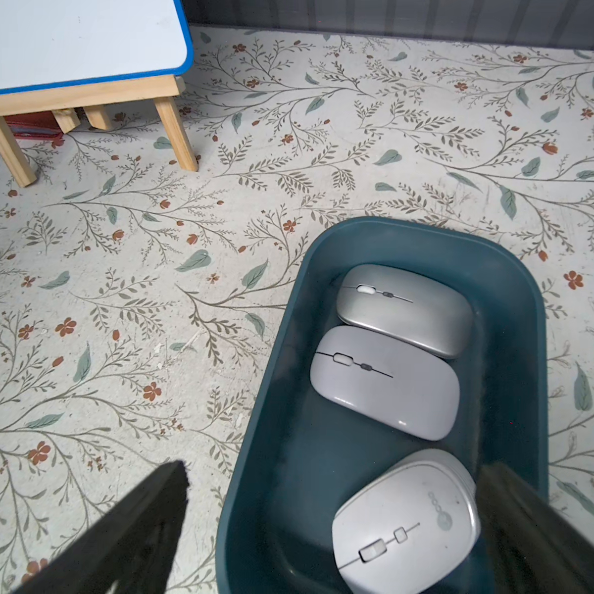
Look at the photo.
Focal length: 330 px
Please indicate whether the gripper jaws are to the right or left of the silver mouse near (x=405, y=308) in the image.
left
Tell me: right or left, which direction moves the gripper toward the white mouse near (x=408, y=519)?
right
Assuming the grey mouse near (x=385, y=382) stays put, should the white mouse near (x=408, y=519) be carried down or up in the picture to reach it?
up
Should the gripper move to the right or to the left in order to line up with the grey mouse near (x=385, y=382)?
right
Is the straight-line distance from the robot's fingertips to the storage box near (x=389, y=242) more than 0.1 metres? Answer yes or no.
yes
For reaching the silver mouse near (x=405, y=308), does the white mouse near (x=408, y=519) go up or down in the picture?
up
